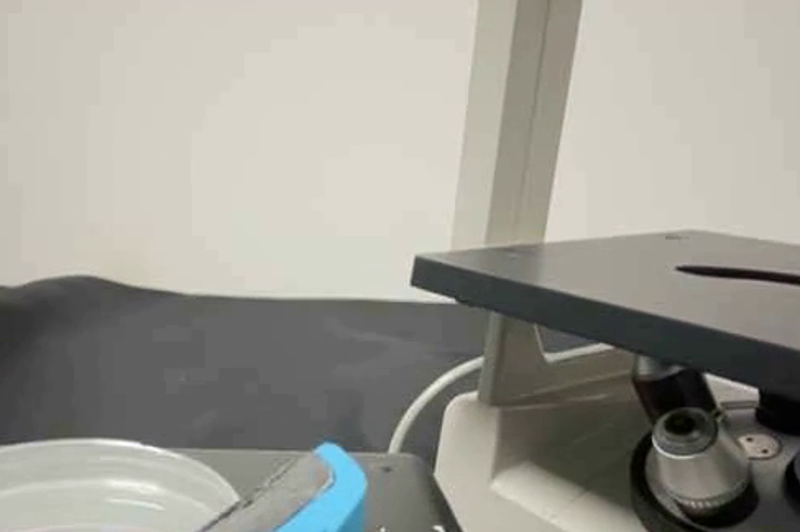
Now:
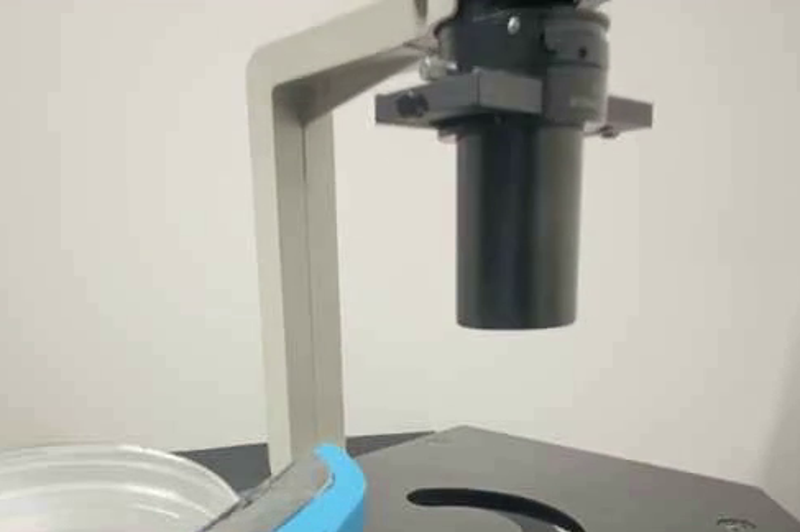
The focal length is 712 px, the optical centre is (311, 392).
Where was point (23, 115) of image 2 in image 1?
out of view
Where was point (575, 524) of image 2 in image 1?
out of view
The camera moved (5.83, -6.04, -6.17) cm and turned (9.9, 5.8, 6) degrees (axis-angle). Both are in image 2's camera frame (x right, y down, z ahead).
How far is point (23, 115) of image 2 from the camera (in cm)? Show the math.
Match in image 1: out of view, so can't triangulate
Depth ≈ 92.5 cm
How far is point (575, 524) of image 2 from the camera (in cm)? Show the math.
Match in image 1: out of view, so can't triangulate
Depth ≈ 30.5 cm
